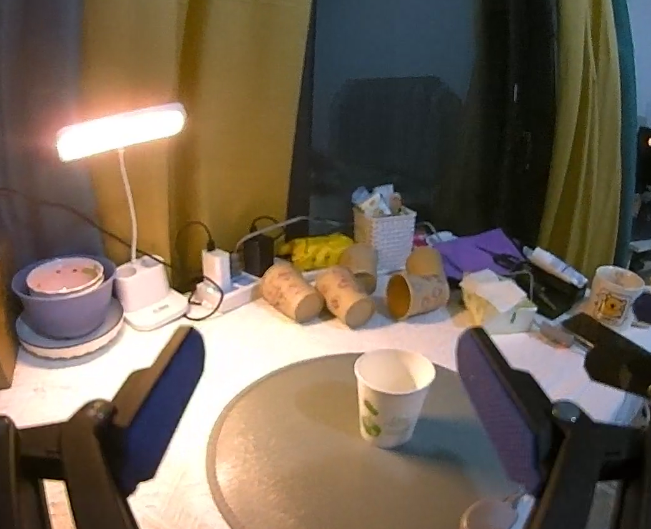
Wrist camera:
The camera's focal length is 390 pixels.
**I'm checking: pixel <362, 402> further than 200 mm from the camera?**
yes

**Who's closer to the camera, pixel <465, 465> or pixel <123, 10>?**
pixel <465, 465>

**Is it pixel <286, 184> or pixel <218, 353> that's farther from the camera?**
pixel <286, 184>

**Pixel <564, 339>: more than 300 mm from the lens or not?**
yes

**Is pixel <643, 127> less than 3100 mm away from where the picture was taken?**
yes

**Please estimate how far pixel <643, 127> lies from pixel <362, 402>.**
2017 mm

